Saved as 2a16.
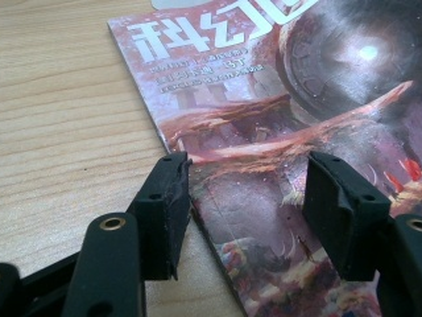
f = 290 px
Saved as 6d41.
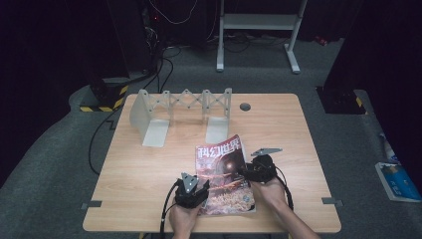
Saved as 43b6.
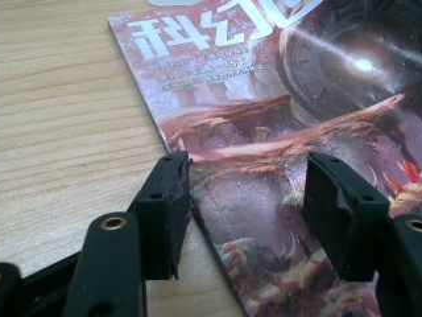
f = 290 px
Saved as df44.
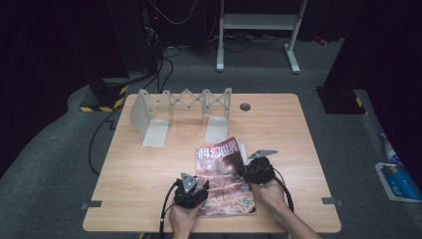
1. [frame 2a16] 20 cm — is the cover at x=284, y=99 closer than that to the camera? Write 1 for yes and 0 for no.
1
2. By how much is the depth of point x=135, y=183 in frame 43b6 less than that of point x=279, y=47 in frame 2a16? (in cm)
5.3 cm
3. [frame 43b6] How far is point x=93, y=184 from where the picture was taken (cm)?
Approximately 11.5 cm
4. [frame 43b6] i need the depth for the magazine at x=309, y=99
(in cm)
Approximately 14.6 cm
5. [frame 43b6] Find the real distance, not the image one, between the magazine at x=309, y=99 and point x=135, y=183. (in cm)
Approximately 9.6 cm
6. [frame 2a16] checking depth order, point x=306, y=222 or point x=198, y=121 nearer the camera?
Point x=306, y=222
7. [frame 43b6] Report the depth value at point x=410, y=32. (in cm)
Approximately 15.8 cm
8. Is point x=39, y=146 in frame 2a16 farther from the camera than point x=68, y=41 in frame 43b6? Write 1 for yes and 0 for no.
0
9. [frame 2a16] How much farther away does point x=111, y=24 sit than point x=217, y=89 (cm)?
Approximately 3.2 cm
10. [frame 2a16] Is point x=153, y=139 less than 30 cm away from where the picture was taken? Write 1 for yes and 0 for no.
1
